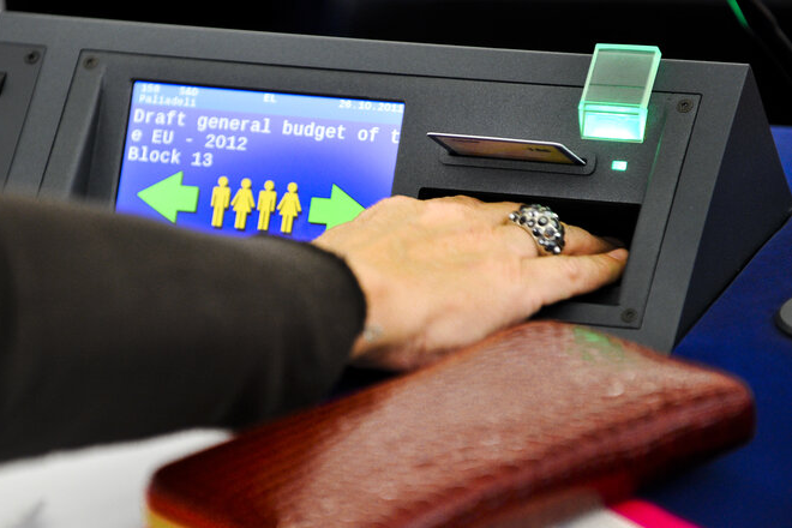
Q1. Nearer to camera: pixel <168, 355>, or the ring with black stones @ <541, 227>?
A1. Pixel <168, 355>.

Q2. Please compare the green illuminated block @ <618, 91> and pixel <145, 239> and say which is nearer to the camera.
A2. Pixel <145, 239>.

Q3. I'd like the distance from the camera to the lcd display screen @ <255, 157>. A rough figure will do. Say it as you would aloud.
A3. Sixty-three centimetres.

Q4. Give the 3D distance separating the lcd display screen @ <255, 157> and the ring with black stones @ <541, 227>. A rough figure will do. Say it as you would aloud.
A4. Twelve centimetres.

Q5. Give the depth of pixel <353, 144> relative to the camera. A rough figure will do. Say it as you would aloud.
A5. Sixty-three centimetres.

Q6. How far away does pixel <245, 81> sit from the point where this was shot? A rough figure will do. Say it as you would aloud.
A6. Sixty-five centimetres.

